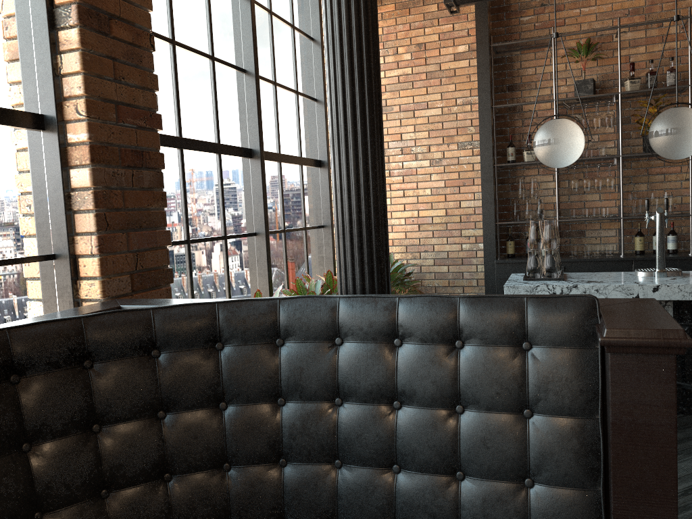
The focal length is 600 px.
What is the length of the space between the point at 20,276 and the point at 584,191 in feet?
17.2

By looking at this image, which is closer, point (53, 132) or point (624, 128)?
point (53, 132)

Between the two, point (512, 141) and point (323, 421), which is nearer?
point (323, 421)

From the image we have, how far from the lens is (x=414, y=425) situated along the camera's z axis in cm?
164

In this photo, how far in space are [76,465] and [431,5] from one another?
18.2 feet

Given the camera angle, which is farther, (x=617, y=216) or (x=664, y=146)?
(x=617, y=216)

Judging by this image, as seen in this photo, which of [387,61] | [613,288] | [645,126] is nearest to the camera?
[613,288]

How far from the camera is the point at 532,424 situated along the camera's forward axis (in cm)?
155

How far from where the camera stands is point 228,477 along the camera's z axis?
173 cm

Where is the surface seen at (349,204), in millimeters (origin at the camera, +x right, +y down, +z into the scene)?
(13, -199, 2165)

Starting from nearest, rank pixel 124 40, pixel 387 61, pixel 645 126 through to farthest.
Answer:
1. pixel 124 40
2. pixel 645 126
3. pixel 387 61

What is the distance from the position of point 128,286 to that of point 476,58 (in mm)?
4476

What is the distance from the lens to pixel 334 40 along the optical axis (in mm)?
2139

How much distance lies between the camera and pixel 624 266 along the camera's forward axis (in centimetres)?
548

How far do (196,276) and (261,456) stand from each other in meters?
1.81

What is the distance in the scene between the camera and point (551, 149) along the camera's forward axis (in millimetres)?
4040

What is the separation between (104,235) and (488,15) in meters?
4.68

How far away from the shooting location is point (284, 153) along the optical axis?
4.49 meters

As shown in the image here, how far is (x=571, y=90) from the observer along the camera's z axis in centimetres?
594

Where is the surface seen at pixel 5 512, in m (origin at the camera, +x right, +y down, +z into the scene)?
(-0.81, 0.61, 1.43)

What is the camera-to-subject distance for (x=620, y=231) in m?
5.91

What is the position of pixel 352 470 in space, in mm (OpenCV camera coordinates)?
(18, 596, 1696)

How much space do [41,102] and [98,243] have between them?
604 mm
